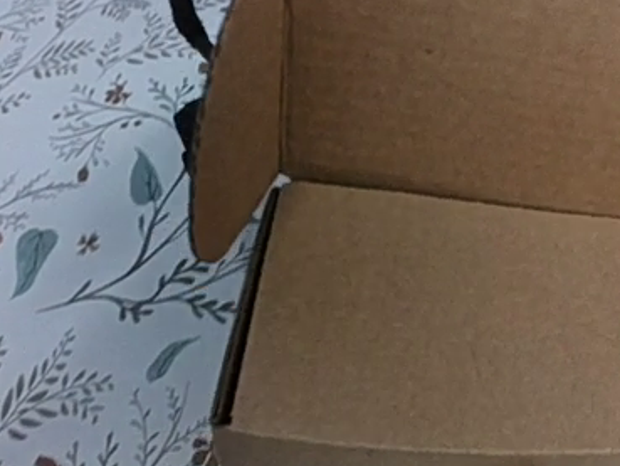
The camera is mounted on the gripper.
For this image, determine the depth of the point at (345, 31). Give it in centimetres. 10.3
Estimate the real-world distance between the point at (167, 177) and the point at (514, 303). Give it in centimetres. 18.2
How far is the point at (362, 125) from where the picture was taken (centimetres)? 11.7
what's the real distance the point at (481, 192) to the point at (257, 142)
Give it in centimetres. 5.1
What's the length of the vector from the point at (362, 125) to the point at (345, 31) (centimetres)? 2.1
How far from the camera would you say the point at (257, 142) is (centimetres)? 11.4
